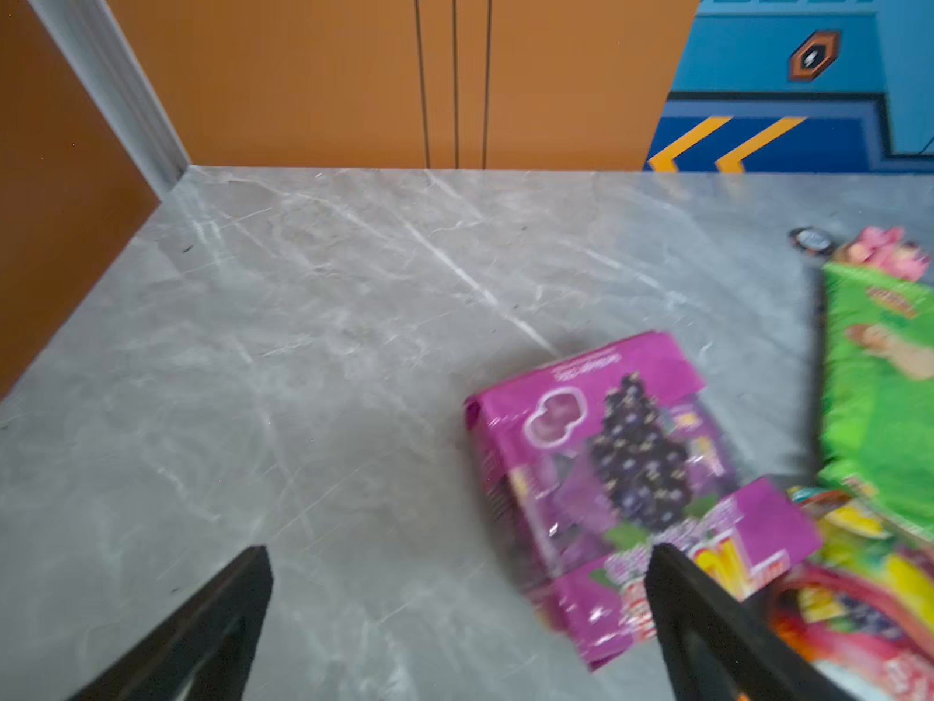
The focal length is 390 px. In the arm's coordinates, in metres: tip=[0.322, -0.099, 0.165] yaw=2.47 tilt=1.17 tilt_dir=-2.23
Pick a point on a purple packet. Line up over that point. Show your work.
Purple packet: at (630, 474)
Spot straight below the gripper: (462, 643)
Gap right in the picture ~ 0.087 m
Gap up in the picture ~ 0.060 m
Picture right, in the arm's axes = (cos(yaw), sin(yaw)) = (cos(2.47), sin(2.47)) = (-0.783, 0.622)
Picture up, in the arm's axes = (-sin(yaw), cos(yaw)) = (-0.622, -0.783)
Move = gap right * picture right + gap up * picture up = 0.087 * (-0.783, 0.622) + 0.060 * (-0.622, -0.783) = (-0.105, 0.007) m
Target = tip + move = (0.322, -0.099) + (-0.105, 0.007) = (0.217, -0.092) m
Length of the move = sqrt((-0.105)**2 + 0.007**2) = 0.105 m
Lined up before the move (within 0.02 m)? 0.105 >= 0.02, so no
